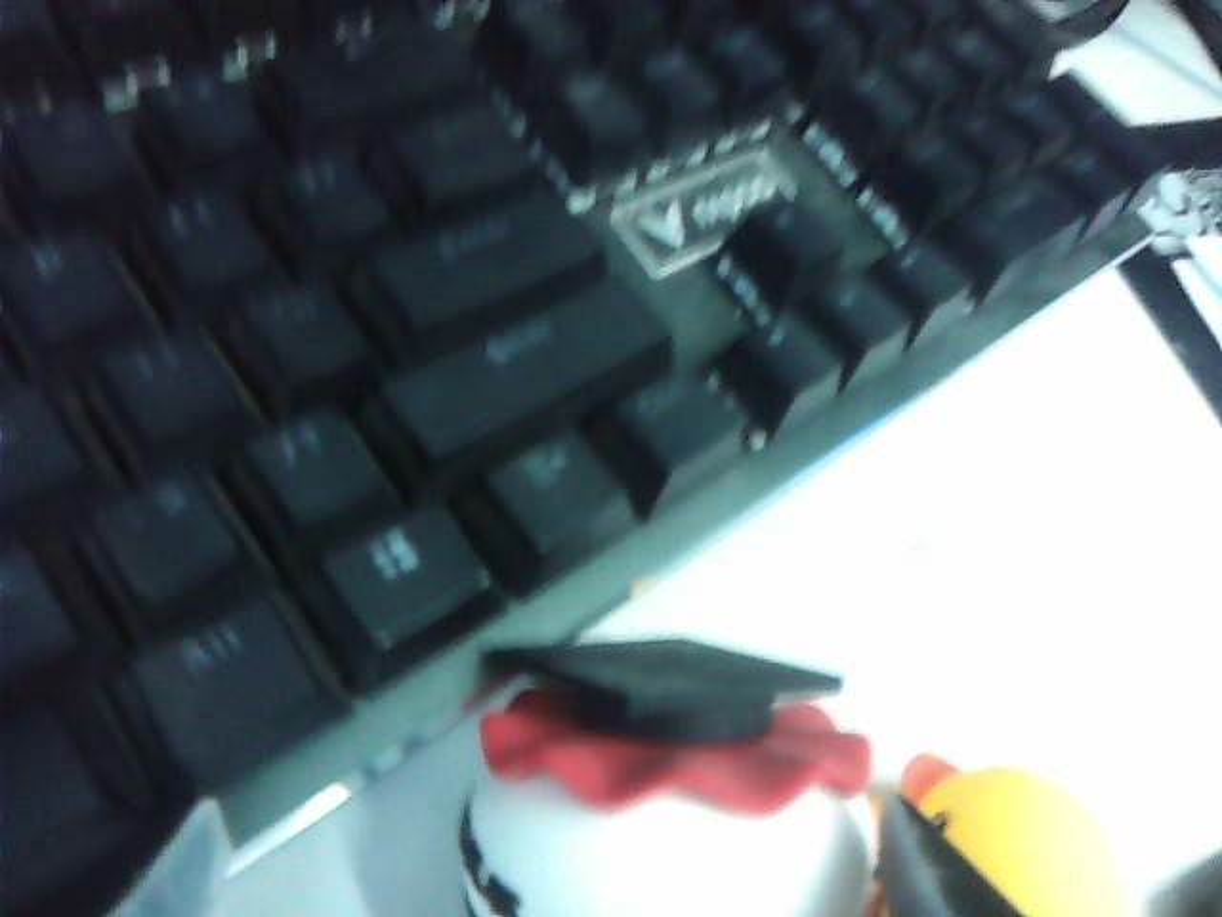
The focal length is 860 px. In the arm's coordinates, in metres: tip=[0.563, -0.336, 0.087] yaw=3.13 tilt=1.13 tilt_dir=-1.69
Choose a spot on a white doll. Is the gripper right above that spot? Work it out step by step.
White doll: pixel (659, 812)
Going straight down, the gripper lands at: (535, 817)
Error right in the picture ≈ 0.013 m
Error up in the picture ≈ 0.000 m
Picture right, in the arm's axes = (cos(yaw), sin(yaw)) = (cos(3.13), sin(3.13)) = (-1.000, 0.012)
Picture up, in the arm's axes = (-sin(yaw), cos(yaw)) = (-0.012, -1.000)
Move = error right × picture right + error up × picture up = 0.013 × (-1.000, 0.012) + 0.000 × (-0.012, -1.000) = (-0.013, 0.000) m
Goal = tip + move = (0.563, -0.336) + (-0.013, 0.000) = (0.550, -0.336) m
Length of the move = √((-0.013)² + 0.000²) = 0.013 m
Lined up (within 0.02 m)? 0.013 < 0.02, so yes
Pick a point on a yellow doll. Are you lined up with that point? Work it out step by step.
Yellow doll: pixel (1022, 849)
Going straight down, the gripper lands at: (535, 817)
Error right in the picture ≈ 0.063 m
Error up in the picture ≈ 0.001 m
Picture right, in the arm's axes = (cos(yaw), sin(yaw)) = (cos(3.13), sin(3.13)) = (-1.000, 0.012)
Picture up, in the arm's axes = (-sin(yaw), cos(yaw)) = (-0.012, -1.000)
Move = error right × picture right + error up × picture up = 0.063 × (-1.000, 0.012) + 0.001 × (-0.012, -1.000) = (-0.063, 0.000) m
Goal = tip + move = (0.563, -0.336) + (-0.063, 0.000) = (0.500, -0.336) m
Length of the move = √((-0.063)² + 0.000²) = 0.063 m
Lined up (within 0.02 m)? 0.063 ≥ 0.02, so no
